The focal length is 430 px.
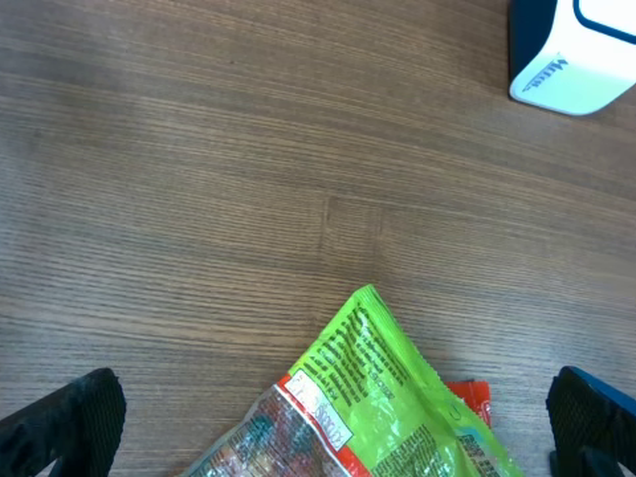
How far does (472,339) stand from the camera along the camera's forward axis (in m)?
0.28

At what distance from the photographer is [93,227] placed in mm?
233

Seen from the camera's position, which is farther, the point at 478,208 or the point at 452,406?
the point at 478,208

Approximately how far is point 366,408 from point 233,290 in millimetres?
97

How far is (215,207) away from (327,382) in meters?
0.12

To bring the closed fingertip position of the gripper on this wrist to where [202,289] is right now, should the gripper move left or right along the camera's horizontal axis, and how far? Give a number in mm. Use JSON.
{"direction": "left", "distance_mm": 68}

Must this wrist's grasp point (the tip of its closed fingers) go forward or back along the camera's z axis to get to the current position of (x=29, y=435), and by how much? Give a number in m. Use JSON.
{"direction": "back", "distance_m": 0.025}

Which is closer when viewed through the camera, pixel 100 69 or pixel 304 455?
pixel 304 455

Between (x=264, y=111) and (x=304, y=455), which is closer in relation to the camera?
(x=304, y=455)

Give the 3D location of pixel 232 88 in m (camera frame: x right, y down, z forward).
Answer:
(-0.053, -0.093, 0.270)

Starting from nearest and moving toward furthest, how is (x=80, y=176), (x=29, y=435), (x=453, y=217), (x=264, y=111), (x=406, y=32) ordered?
(x=29, y=435)
(x=80, y=176)
(x=264, y=111)
(x=453, y=217)
(x=406, y=32)

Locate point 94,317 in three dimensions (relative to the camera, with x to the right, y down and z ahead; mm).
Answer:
(-114, 40, 224)

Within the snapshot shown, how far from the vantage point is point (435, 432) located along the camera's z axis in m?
0.23

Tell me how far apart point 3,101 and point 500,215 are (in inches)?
12.26

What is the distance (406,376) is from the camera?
0.23 metres

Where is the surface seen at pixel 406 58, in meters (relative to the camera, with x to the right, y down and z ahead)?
(0.064, -0.131, 0.310)

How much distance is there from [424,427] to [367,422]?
0.03 metres

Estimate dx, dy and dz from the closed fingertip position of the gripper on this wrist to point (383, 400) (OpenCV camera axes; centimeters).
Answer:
(3.1, 5.3, 13.2)

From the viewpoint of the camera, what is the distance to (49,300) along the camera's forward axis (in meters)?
0.22

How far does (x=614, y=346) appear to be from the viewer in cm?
30.9

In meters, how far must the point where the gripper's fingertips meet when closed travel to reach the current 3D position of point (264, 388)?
0.15

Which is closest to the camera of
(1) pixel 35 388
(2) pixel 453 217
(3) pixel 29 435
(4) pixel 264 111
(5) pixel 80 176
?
(3) pixel 29 435

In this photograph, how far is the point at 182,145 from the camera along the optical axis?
0.25 m

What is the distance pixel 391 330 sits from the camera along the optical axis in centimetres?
23.2

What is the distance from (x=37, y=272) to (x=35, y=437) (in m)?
0.18

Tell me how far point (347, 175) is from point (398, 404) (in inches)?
5.57

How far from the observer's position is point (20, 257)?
221 mm
